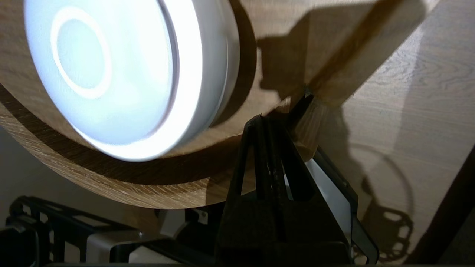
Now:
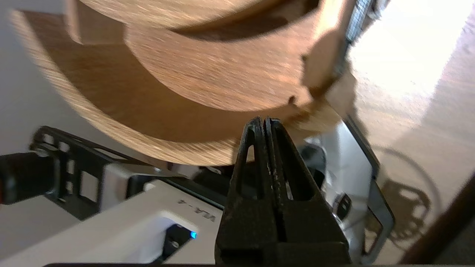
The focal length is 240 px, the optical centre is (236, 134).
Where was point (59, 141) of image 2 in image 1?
[38, 211]
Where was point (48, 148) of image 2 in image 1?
[26, 221]
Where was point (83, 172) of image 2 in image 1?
[64, 243]
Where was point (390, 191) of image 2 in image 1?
[374, 216]
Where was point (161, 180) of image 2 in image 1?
[145, 246]
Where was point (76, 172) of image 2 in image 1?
[57, 242]
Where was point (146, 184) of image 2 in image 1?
[130, 255]
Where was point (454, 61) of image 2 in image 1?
[413, 92]
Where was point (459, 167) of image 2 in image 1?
[433, 187]
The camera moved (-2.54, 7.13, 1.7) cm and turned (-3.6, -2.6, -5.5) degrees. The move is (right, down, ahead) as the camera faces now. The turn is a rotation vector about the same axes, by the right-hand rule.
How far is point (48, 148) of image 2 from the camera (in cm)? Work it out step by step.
Same point in image 1: (26, 221)
Lens distortion: small
Without the rotation = (26, 221) rotated by (3.6, 2.6, 5.5) degrees = (42, 183)
Disparity in y = 183 − 148 = 35 px
Pixels from centre = 183 − 134 = 49 px
Depth = (focal length × move down − pixels from centre × move ahead) / disparity = (240 × 7.13 − 49 × 1.7) / 35 = (1711.2 − 83.3) / 35 = 1627.9 / 35 = 46.5 cm
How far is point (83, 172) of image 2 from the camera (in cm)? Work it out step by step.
Same point in image 1: (64, 243)
Lens distortion: small
Without the rotation = (64, 243) rotated by (3.6, 2.6, 5.5) degrees = (75, 207)
Disparity in y = 207 − 172 = 35 px
Pixels from centre = 207 − 134 = 73 px
Depth = (focal length × move down − pixels from centre × move ahead) / disparity = (240 × 7.13 − 73 × 1.7) / 35 = (1711.2 − 124.1) / 35 = 1587.1 / 35 = 45.3 cm
